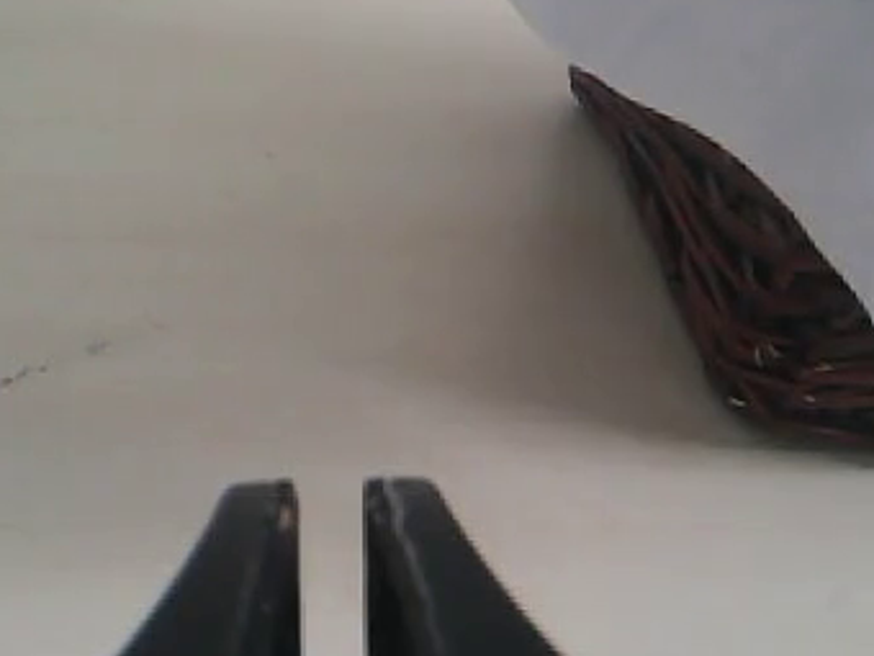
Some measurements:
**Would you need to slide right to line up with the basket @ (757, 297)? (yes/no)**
yes

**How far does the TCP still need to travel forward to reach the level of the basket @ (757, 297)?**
10.2 inches

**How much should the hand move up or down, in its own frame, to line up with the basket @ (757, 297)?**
3.3 inches down

